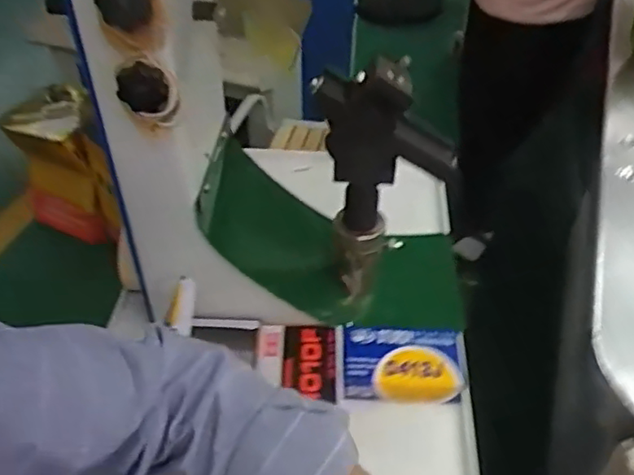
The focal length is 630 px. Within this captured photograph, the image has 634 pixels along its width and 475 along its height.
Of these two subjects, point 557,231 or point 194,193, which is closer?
point 194,193

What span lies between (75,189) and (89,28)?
1183 mm

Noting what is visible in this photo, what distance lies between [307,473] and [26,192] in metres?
1.514

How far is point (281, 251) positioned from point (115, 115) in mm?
276

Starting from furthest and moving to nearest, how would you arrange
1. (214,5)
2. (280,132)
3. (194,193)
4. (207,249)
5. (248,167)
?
(280,132) → (248,167) → (207,249) → (194,193) → (214,5)

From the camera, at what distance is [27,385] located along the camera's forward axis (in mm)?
295

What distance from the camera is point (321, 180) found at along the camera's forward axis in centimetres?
89.0

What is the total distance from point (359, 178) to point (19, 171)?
4.172ft

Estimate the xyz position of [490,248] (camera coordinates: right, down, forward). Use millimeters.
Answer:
(427, 27, 1551)

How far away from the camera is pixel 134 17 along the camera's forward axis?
42.0 centimetres

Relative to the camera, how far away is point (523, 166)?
1.483m

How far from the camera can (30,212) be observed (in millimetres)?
1584

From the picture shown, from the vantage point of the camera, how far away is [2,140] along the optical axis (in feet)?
5.090

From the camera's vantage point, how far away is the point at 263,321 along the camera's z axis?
0.650 meters

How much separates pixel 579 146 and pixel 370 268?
3.138ft

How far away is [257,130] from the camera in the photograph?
1346 mm

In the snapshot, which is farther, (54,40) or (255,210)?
(54,40)

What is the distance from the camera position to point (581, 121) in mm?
1413

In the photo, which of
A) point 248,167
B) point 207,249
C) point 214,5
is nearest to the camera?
point 214,5

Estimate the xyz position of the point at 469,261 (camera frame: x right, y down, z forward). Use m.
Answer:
(0.366, 0.058, 1.515)

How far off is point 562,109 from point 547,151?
10.2 centimetres

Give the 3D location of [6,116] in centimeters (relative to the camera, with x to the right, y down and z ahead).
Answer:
(-73.4, -28.6, 149.0)

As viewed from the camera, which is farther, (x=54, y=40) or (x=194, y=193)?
(x=54, y=40)
